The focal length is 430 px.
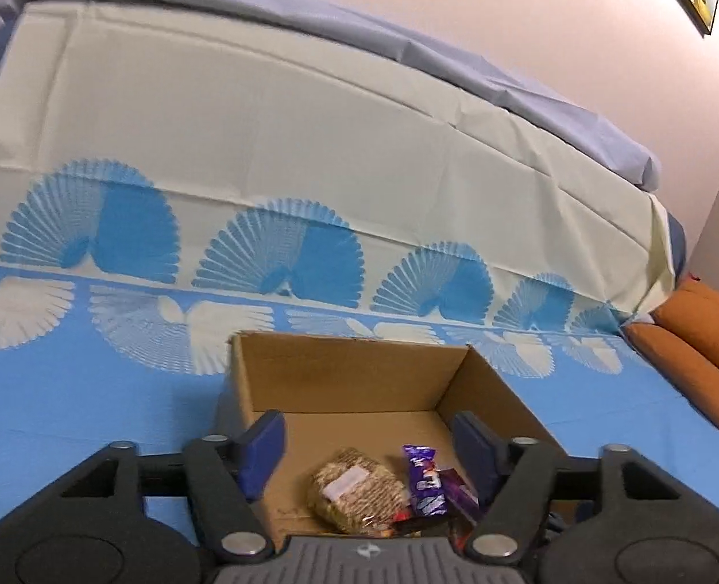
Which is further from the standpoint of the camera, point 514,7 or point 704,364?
point 704,364

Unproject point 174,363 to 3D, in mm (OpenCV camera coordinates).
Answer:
(-228, 85, 485)

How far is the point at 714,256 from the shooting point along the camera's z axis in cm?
207.3

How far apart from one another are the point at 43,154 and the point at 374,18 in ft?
1.801

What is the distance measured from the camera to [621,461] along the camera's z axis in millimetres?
74

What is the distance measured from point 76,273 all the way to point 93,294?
4.0 cm

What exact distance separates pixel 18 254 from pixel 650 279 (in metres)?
1.536

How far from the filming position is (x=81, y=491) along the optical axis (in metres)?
0.068

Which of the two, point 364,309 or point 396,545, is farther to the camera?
point 364,309

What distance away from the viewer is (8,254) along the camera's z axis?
0.439 metres

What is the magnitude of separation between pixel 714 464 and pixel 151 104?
120.9cm

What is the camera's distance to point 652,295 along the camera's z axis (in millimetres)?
1096

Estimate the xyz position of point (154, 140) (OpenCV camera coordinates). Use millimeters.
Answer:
(-274, -206, 499)

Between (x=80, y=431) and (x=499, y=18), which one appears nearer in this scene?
(x=80, y=431)

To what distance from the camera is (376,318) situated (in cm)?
73.1

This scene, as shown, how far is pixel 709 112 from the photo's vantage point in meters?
1.197

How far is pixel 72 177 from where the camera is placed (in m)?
0.457

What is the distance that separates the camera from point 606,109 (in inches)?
38.38

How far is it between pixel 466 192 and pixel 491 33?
1.285 ft

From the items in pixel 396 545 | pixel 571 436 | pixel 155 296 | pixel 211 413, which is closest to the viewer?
pixel 396 545

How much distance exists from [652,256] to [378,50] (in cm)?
104.0

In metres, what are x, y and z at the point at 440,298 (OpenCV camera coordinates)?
(0.153, 0.011, 0.792)

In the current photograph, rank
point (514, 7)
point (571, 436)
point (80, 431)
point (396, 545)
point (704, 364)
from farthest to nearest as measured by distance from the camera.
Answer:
point (704, 364) → point (514, 7) → point (571, 436) → point (80, 431) → point (396, 545)
